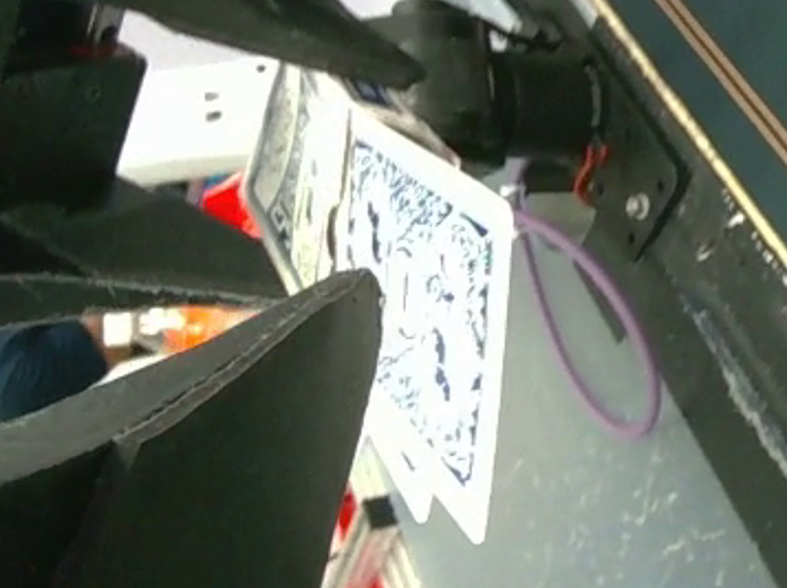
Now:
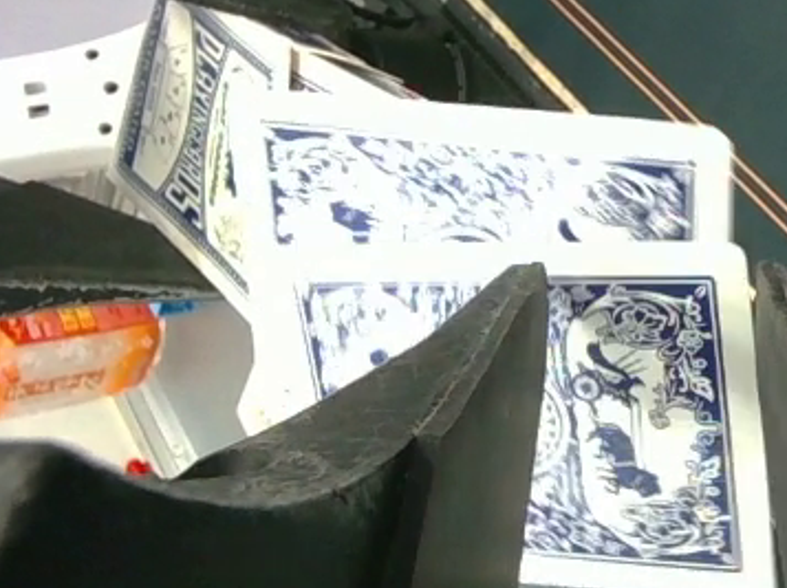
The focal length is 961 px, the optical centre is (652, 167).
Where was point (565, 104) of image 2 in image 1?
[689, 134]
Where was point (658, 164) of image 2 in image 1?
moved
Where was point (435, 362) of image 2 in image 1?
on the gripper
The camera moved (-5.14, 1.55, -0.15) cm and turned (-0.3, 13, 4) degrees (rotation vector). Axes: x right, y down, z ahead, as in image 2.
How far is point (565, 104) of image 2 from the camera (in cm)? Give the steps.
Same point in image 1: (689, 134)
Lens distortion: small
Corrected for the turn = (689, 134) rotated by (0.3, -13, -4) degrees = (466, 134)
Disparity in x = 466 - 565 = -99 px
Pixels from centre = 466 - 652 = -186 px
Depth = (focal length × move right - pixels from centre × move ahead) / disparity = (961 × (-5.14) - (-186) × (-0.15)) / (-99) = (-4939.54 - 27.9) / (-99) = -4967.44 / (-99) = 50.2 cm
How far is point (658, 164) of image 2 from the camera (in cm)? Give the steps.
Same point in image 1: it moved, so can't triangulate
Depth by eye ≈ 16.6 cm
